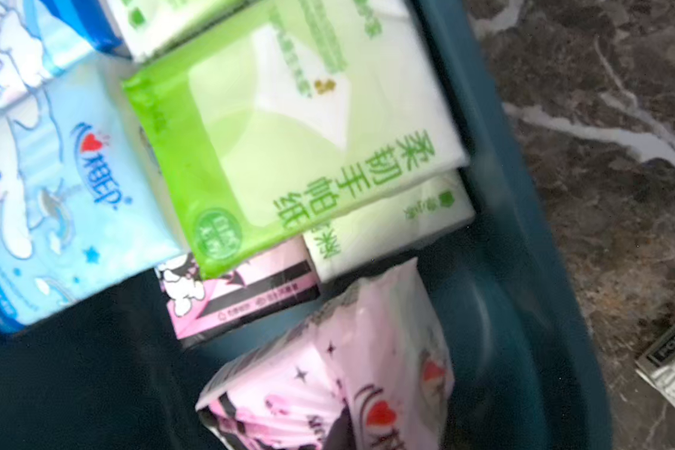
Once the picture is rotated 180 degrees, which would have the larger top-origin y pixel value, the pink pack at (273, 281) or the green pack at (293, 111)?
The green pack
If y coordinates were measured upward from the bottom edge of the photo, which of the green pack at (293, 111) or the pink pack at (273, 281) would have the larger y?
The green pack
